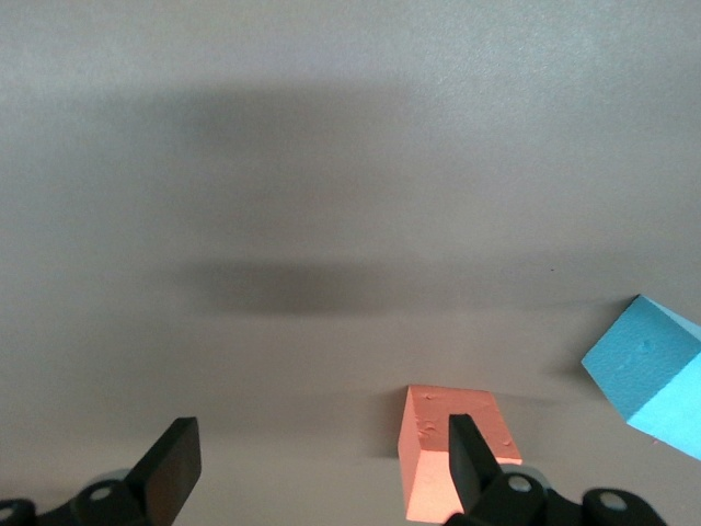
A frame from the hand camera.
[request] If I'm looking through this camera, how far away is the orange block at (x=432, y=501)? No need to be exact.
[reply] The orange block at (x=432, y=501) is at a depth of 26 cm.
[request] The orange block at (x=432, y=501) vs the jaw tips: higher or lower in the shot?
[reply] The orange block at (x=432, y=501) is lower in the shot.
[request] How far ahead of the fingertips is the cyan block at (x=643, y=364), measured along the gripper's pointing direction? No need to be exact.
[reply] The along-axis distance from the fingertips to the cyan block at (x=643, y=364) works out to 8 cm.
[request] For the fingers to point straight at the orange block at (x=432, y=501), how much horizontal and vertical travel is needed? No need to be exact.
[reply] The planar move that aligns the end effector with the orange block at (x=432, y=501) is 6 cm to the right and 10 cm down.
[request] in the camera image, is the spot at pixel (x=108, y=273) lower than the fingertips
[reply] No.
